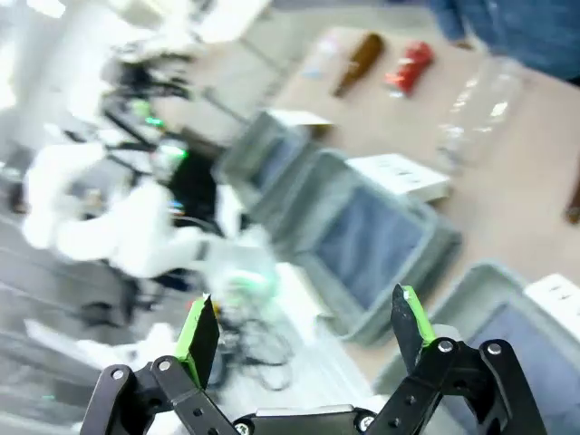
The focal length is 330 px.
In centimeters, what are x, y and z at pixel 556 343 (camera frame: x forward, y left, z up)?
(28.4, -32.4, -14.5)

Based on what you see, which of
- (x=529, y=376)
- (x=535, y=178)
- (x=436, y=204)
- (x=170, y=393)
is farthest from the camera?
(x=436, y=204)

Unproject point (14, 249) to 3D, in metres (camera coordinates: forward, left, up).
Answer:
(2.852, 3.190, -0.293)

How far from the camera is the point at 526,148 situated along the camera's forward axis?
402 millimetres

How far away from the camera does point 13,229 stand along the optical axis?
3.006 m

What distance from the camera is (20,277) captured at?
267.4cm

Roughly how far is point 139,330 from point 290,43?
2950 mm

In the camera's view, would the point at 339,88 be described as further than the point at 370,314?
Yes

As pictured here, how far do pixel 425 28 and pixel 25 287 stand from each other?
418.6cm

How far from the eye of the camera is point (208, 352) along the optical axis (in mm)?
129

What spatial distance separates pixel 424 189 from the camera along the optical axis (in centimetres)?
44.2

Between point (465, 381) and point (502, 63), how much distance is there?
24.01 inches

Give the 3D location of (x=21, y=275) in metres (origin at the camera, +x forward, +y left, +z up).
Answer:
(2.704, 2.934, -0.563)

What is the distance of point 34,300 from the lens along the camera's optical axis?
2643mm

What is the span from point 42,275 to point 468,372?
4.116 m

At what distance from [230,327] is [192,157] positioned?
1.141 m

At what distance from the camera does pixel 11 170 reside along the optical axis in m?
3.616

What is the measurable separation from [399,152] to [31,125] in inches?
205.77

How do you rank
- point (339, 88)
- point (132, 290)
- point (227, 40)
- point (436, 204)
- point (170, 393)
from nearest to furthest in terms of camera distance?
point (170, 393), point (436, 204), point (339, 88), point (227, 40), point (132, 290)

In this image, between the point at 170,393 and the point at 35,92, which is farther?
the point at 35,92

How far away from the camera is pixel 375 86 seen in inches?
27.01

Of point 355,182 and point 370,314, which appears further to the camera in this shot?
point 355,182

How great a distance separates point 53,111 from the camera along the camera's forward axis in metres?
3.757
